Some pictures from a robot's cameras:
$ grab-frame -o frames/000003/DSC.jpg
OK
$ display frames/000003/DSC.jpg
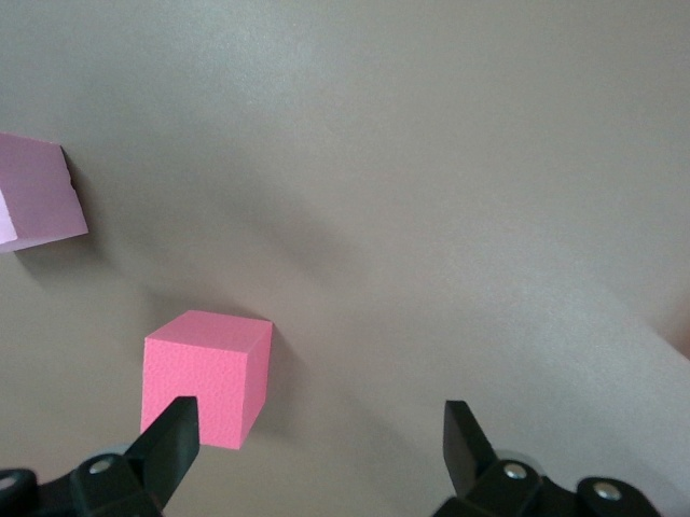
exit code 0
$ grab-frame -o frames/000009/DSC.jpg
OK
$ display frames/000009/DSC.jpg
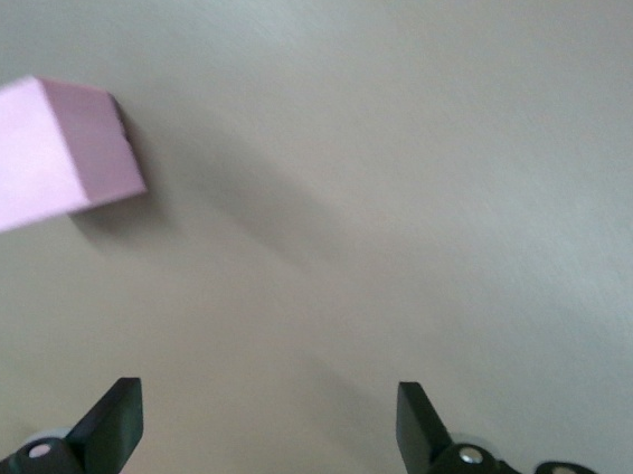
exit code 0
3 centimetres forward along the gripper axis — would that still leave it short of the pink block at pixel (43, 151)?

yes

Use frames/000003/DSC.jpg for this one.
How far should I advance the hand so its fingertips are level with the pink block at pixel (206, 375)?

about 6.8 centimetres

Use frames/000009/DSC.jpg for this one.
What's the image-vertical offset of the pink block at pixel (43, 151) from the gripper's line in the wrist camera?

10.0 centimetres up

